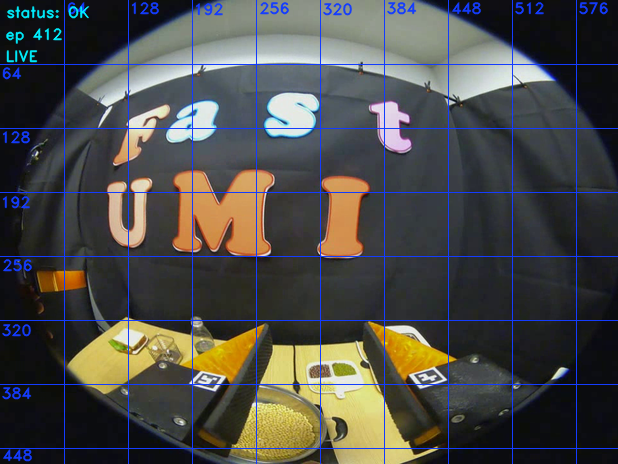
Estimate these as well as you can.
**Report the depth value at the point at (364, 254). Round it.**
69cm

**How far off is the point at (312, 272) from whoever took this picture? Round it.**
68cm

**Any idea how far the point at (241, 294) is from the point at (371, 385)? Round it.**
54cm

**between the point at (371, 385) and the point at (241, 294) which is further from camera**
the point at (241, 294)

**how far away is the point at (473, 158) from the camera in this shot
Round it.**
62cm

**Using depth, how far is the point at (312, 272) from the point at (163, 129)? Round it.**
87cm

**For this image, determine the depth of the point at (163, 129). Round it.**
57cm

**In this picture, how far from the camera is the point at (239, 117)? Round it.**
59cm

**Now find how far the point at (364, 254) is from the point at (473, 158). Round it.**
69cm

